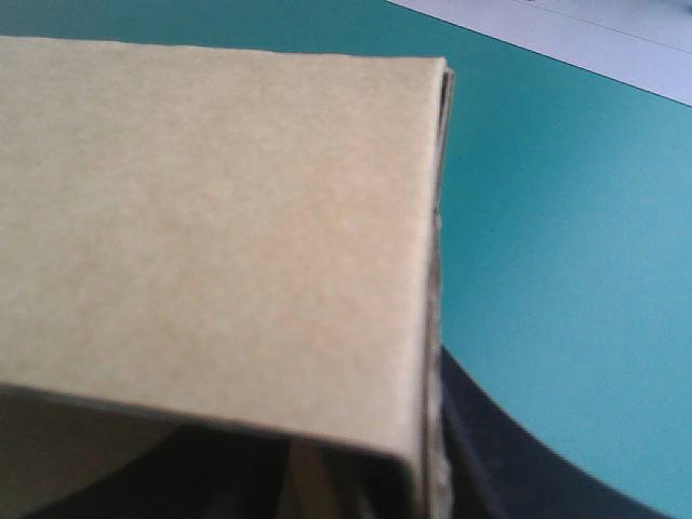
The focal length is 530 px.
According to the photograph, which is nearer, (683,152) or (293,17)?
(683,152)

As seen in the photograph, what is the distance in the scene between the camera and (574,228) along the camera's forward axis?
1.074 ft

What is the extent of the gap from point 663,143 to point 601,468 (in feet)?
0.796

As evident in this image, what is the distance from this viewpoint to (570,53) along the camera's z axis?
0.459 m

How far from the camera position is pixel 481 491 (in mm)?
65

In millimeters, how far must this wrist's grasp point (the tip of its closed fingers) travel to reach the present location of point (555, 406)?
173

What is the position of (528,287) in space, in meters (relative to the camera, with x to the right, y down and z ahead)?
(0.103, 0.030, 0.301)

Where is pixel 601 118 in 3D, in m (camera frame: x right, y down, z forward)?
(0.188, -0.085, 0.394)

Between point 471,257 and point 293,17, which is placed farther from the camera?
point 293,17

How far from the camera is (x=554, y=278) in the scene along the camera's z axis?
304 mm

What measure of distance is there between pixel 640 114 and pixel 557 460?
0.393 m

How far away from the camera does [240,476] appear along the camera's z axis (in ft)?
0.228

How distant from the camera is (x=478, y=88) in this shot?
0.421 meters

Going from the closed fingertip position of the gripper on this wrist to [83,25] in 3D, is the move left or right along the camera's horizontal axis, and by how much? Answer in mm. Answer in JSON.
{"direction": "left", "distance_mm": 237}

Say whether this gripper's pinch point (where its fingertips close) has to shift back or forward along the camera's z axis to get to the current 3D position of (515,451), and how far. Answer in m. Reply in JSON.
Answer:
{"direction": "back", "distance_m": 0.046}

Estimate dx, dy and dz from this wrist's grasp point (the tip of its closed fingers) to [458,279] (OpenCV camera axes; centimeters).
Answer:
(6.4, -0.6, 18.2)

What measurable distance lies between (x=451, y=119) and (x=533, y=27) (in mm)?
163

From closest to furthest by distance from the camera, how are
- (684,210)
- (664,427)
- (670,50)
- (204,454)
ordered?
(204,454) < (664,427) < (684,210) < (670,50)

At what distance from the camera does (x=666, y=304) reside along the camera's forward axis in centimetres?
29.1

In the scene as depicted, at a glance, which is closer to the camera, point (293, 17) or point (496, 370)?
point (496, 370)

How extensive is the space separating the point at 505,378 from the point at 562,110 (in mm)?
229

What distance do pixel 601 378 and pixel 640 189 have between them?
5.73 inches

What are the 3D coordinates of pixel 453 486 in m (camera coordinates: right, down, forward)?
(0.016, 0.037, 0.080)

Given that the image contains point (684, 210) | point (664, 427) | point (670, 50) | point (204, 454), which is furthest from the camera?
point (670, 50)

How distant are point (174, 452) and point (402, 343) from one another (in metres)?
0.035

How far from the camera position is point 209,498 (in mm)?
62

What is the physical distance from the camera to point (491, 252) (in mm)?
317
